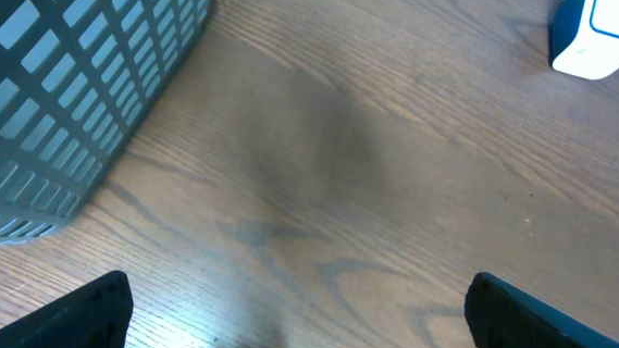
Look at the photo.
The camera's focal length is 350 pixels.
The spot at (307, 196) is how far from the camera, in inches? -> 16.2
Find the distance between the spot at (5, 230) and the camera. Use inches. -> 9.8
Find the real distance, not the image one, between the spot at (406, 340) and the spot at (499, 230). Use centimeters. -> 18.1
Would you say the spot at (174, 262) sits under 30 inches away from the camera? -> Yep.
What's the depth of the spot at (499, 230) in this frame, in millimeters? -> 444
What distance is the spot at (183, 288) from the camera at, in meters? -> 0.360
